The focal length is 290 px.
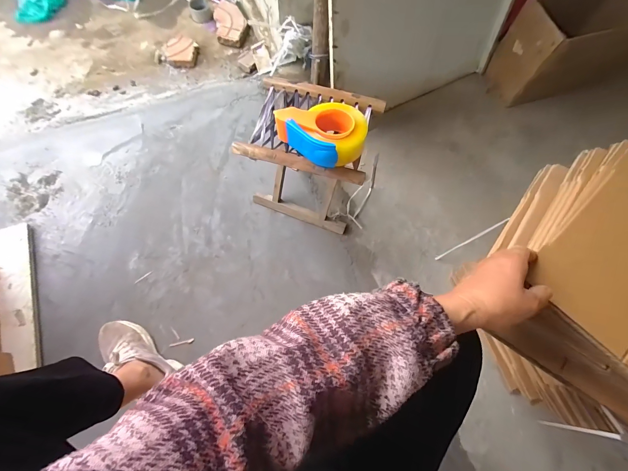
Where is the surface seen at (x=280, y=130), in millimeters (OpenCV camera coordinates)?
(-68, -213, 590)

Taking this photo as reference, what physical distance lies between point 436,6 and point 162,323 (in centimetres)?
105.2

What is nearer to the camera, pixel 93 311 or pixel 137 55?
pixel 93 311

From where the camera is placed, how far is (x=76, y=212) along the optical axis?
0.835 meters

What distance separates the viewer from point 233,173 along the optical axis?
876 millimetres

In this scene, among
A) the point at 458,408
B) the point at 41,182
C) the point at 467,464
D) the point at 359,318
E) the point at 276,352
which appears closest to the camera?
the point at 276,352

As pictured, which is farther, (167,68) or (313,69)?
(167,68)

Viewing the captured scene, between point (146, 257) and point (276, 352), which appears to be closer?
point (276, 352)

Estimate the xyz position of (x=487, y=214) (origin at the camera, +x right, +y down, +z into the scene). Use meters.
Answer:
(0.472, -0.057, 0.797)

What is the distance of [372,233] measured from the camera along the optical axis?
0.823m

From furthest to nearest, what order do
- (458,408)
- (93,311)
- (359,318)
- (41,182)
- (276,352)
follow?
(41,182) > (93,311) > (458,408) > (359,318) > (276,352)

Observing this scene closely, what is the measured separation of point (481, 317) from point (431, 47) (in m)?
0.835

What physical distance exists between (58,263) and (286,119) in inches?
28.26

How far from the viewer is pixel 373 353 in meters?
0.234

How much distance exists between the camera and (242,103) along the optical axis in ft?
3.176

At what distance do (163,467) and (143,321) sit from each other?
675mm

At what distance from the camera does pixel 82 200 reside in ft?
2.802

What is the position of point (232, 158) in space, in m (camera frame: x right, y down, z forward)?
(-0.250, -0.238, 0.902)

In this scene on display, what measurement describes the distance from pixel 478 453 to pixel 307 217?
67.8cm

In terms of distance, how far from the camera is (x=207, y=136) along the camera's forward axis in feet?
3.004

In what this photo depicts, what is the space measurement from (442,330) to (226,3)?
4.731 feet

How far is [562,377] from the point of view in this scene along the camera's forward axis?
1.247ft

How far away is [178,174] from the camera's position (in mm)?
902
